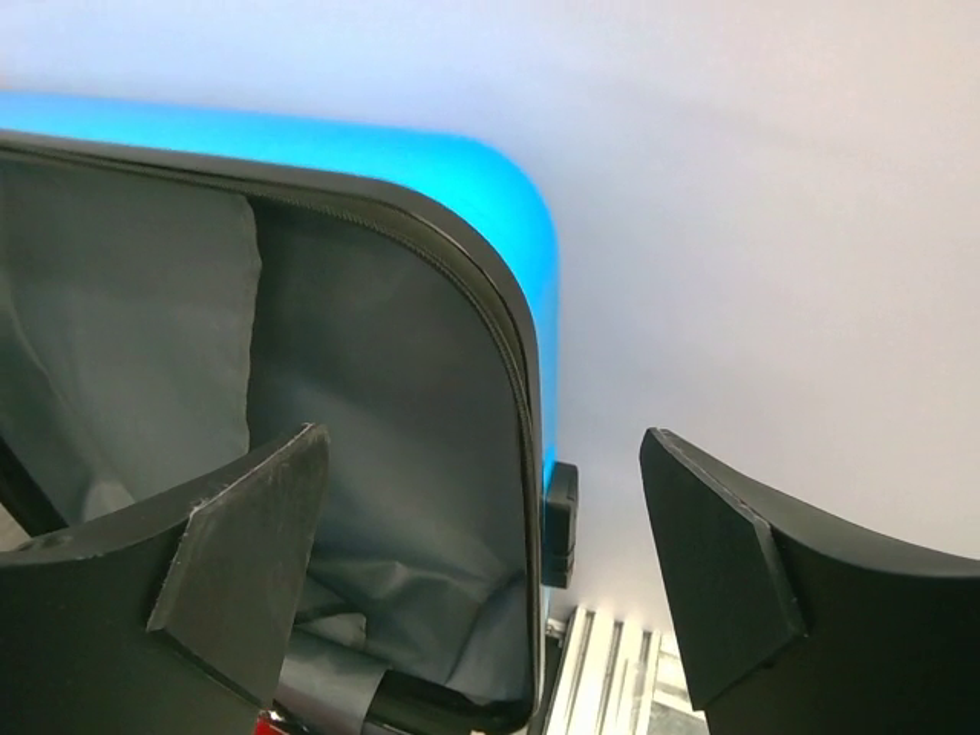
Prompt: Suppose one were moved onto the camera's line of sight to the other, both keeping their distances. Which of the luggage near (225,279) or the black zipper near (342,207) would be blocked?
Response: the luggage

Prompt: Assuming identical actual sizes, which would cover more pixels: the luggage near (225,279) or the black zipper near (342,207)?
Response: the black zipper

